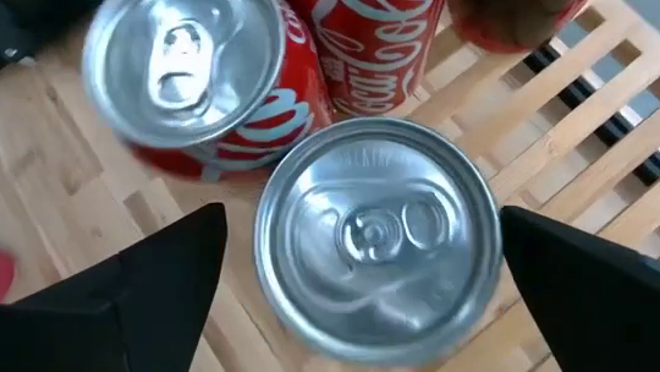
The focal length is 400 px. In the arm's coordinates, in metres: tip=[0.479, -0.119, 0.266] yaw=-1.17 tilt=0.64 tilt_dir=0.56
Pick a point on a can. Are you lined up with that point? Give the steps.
Can: at (378, 236)
Spot straight below the gripper: (373, 218)
Offset right in the image ≈ 0.002 m
Offset up in the image ≈ -0.006 m
Image right, in the arm's axes = (cos(yaw), sin(yaw)) = (cos(-1.17), sin(-1.17)) = (0.390, -0.921)
Image up, in the arm's axes = (-sin(yaw), cos(yaw)) = (0.921, 0.390)
Move = offset right × image right + offset up × image up = 0.002 × (0.390, -0.921) + (-0.006) × (0.921, 0.390) = (-0.005, -0.004) m
Target = tip + move = (0.479, -0.119) + (-0.005, -0.004) = (0.474, -0.123) m
Distance to move = √((-0.005)² + (-0.004)²) = 0.006 m
Lined up (within 0.02 m)? 0.006 < 0.02, so yes
